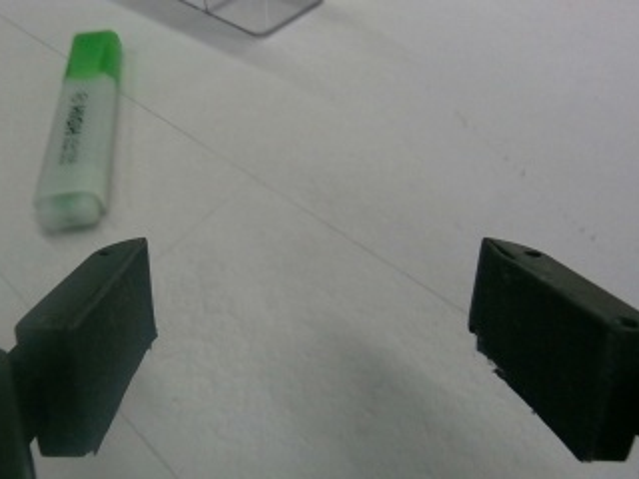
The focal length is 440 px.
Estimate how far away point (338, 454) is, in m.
0.119
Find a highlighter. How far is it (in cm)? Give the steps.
Location: (80, 130)
Edges: (50, 128), (115, 135)
Apparent size = √((115 − 50)² + (135 − 128)²) = 65 px
True size ≈ 2.6 cm
Depth = focal length × true size ÷ apparent size = 440 × 2.6 ÷ 65 = 17.6 cm
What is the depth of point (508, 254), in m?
0.085
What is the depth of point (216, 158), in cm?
18.4
